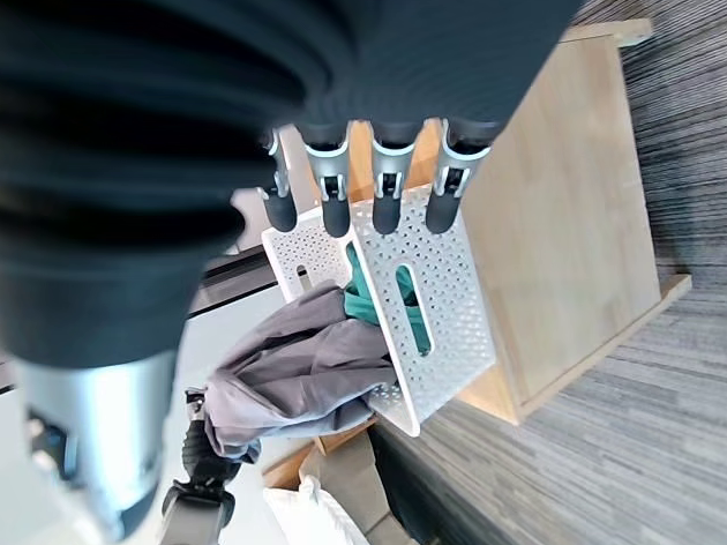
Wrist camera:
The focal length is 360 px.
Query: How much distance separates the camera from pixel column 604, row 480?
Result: The camera is 87.3 centimetres from pixel column 604, row 480.
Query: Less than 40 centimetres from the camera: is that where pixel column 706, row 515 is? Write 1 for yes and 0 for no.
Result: 0
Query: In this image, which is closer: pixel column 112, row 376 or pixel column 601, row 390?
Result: Looks like pixel column 112, row 376.
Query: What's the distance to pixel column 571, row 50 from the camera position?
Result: That's 46.5 centimetres.
